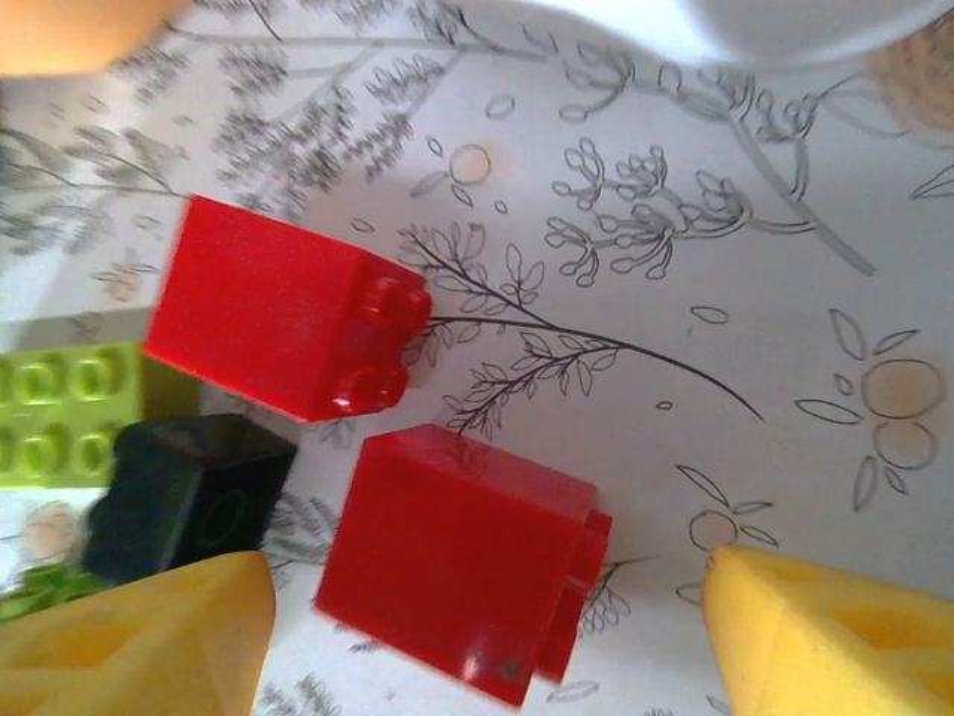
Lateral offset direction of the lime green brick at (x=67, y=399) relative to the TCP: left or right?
That's left.
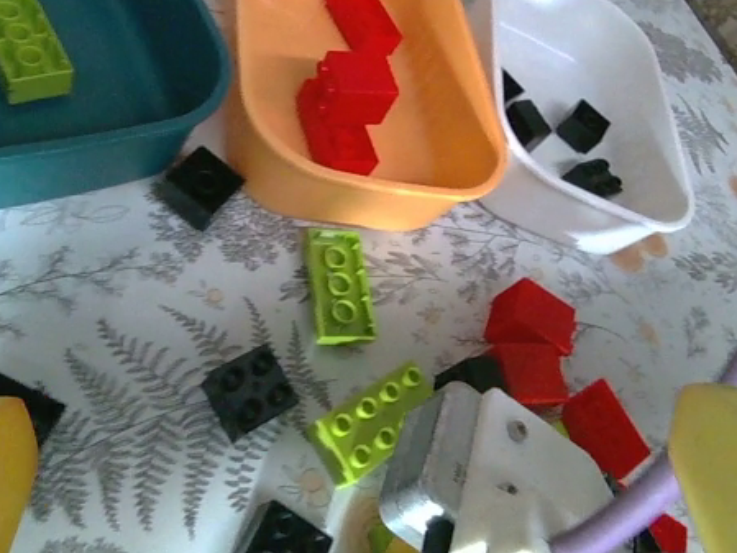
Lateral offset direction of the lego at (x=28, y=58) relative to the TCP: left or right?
That's left.
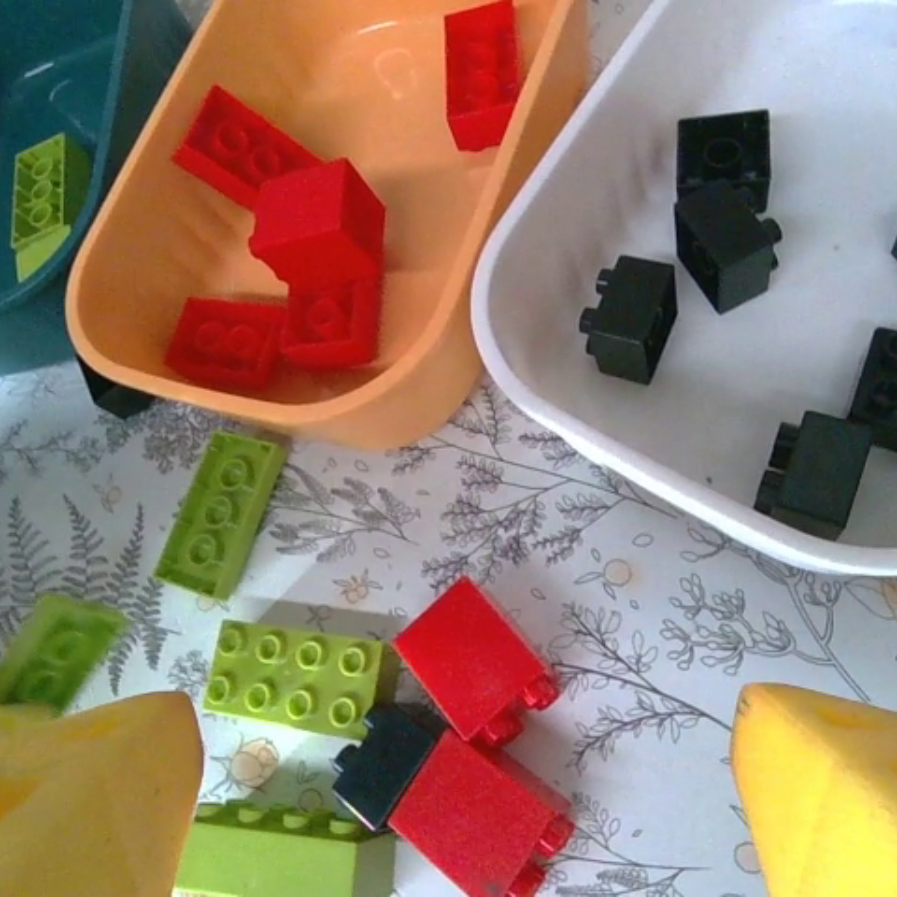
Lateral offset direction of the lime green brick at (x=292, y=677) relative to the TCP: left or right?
That's left.
